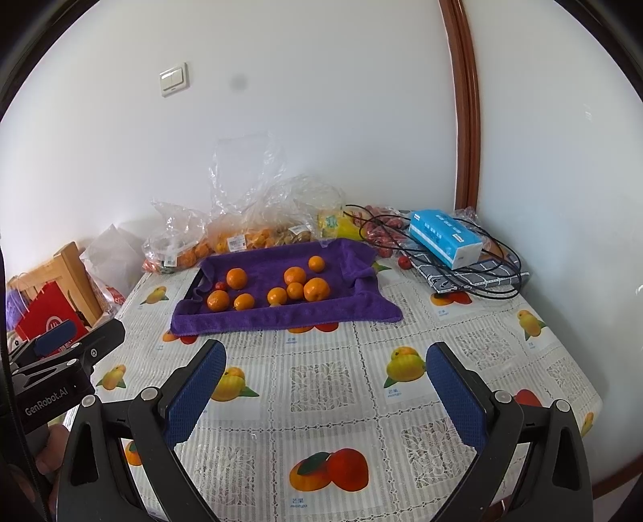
1. For this image, determine the depth of the point at (504,201). [centimetres] Return JSON.
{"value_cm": 49.8}
2. Which is the far one, the point at (340,431) or the point at (417,194)? Return JSON.
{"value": "point at (417,194)"}
3. How far is the point at (525,329) from me, looking through this camera (centimetres)? Return JSON.
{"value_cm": 30.6}
